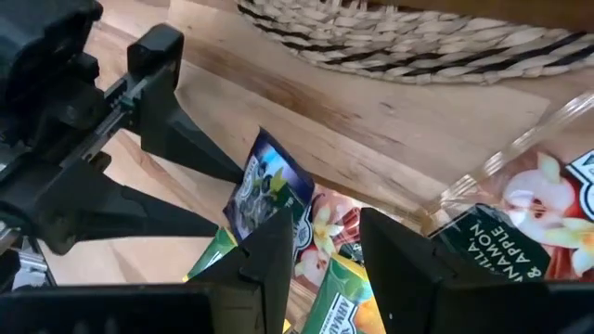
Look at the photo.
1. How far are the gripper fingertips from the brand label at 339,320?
6.3 cm.
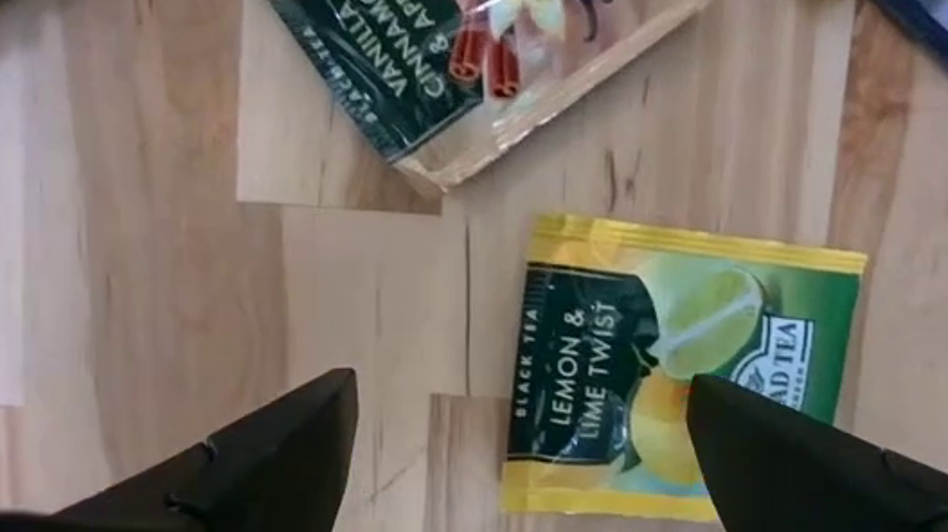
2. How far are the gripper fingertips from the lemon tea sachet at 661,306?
4.0 cm.
